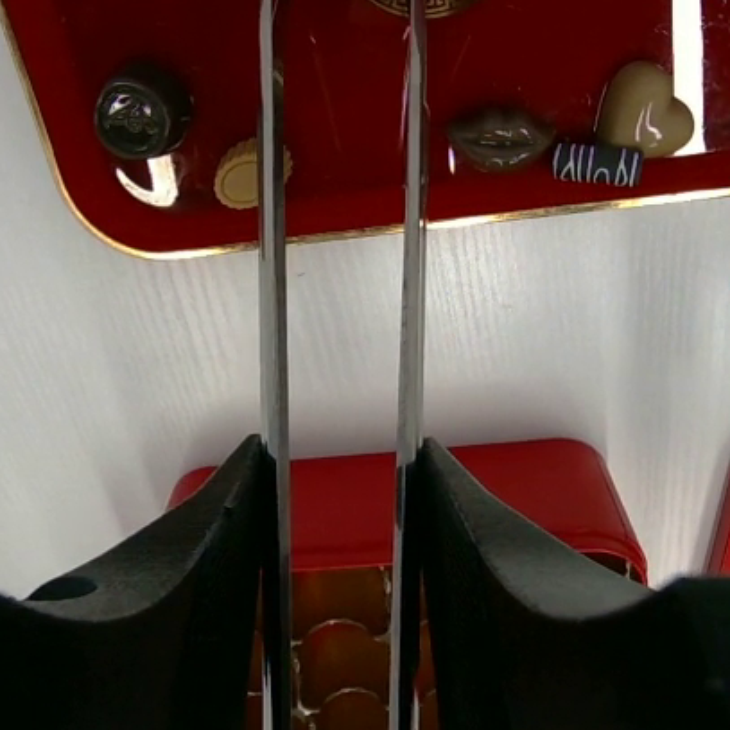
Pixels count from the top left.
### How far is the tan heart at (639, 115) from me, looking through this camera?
205 mm.

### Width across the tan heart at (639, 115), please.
28 mm.

